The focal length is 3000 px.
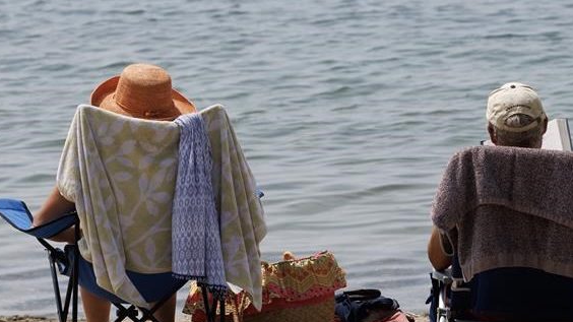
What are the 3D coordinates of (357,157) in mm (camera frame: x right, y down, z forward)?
(496, -21, 21092)

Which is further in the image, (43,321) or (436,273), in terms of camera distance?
(43,321)

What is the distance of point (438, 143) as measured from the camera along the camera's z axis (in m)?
22.0

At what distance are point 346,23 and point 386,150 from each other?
36.6 ft

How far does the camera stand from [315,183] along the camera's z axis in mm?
19519

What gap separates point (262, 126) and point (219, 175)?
12.9 m

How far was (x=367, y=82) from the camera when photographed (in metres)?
26.9

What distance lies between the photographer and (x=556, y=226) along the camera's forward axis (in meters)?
10.7

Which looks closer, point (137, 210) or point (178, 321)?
point (137, 210)

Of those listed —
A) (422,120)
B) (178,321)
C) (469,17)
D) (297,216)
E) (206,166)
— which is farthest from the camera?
(469,17)

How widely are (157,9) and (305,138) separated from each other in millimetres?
12859

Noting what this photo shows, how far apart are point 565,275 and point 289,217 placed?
700 centimetres

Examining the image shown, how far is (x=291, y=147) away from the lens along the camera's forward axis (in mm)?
22049

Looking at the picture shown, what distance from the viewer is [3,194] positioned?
19.6m

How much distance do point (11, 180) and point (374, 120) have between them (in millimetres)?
4375

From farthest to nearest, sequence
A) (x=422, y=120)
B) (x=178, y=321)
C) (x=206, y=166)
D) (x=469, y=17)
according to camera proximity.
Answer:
(x=469, y=17), (x=422, y=120), (x=178, y=321), (x=206, y=166)

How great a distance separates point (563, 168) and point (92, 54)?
800 inches

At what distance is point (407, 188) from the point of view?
19.2 metres

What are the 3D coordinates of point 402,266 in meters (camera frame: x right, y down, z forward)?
(0.61, 0.55, 15.76)

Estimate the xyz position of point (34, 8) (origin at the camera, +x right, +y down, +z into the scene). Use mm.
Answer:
(-3000, -1811, 35666)

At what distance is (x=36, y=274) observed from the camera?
15.8m

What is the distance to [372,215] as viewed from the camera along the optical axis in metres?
17.8

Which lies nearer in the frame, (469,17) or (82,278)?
(82,278)
